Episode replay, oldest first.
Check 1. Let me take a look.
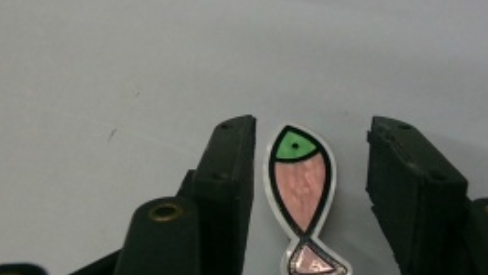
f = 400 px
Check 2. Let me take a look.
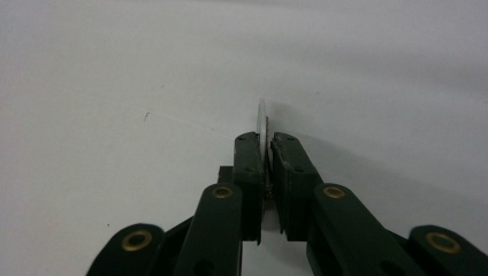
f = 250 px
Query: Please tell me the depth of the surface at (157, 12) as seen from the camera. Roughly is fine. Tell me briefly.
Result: The depth of the surface at (157, 12) is 16cm.
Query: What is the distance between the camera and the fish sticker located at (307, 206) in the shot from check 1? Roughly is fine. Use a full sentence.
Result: The distance from the camera to the fish sticker located at (307, 206) in the shot from check 1 is 13cm.
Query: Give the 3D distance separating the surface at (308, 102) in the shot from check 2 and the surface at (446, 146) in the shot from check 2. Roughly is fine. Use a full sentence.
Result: Measured point to point, the surface at (308, 102) in the shot from check 2 and the surface at (446, 146) in the shot from check 2 are 6cm apart.
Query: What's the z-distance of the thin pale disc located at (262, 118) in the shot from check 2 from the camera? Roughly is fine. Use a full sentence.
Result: The photo places the thin pale disc located at (262, 118) in the shot from check 2 at a depth of 9cm.
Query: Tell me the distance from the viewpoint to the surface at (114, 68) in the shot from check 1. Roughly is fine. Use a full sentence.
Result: Seen from the camera, the surface at (114, 68) in the shot from check 1 lies at a depth of 18cm.
